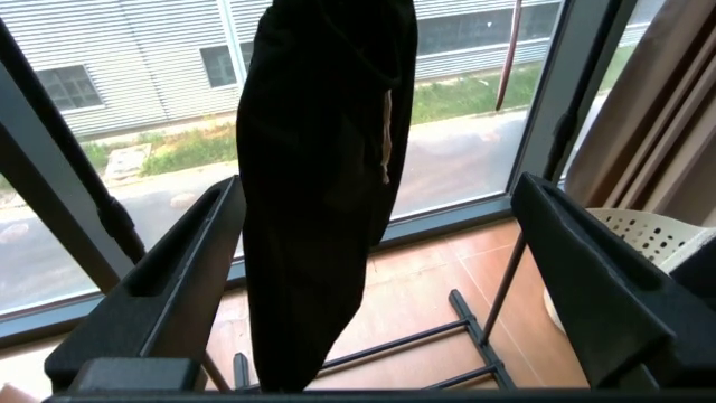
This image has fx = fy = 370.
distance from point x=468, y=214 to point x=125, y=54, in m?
roughly 1.27 m

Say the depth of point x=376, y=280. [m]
roughly 1.37 m

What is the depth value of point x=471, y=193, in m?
roughly 1.56 m

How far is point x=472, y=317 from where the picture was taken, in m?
roughly 1.21 m

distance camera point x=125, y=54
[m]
roughly 0.84 m

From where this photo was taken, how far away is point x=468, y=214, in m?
roughly 1.52 m

